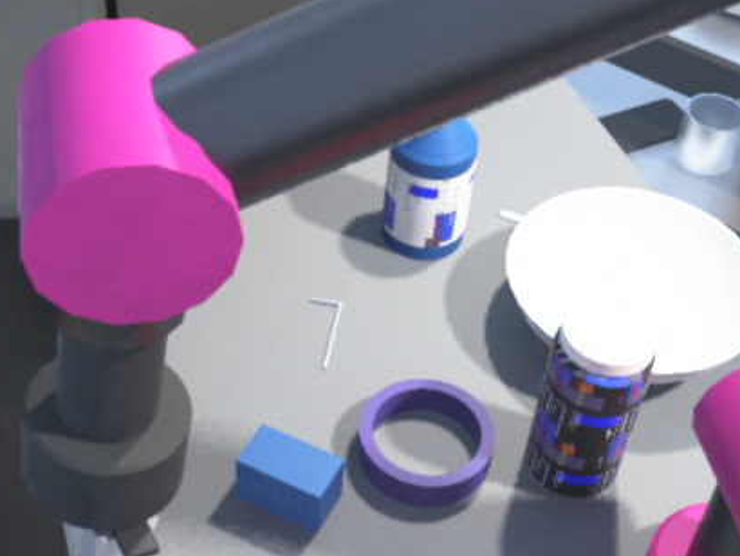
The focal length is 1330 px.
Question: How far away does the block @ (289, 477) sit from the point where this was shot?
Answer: The estimated depth of the block @ (289, 477) from the camera is 34.0 in.

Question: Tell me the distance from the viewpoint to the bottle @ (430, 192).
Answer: The image puts the bottle @ (430, 192) at a depth of 40.2 in.

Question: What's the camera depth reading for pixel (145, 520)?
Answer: The image puts pixel (145, 520) at a depth of 24.7 in.

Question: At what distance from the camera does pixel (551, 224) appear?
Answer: Along the camera's viewing axis, pixel (551, 224) is 41.5 in out.

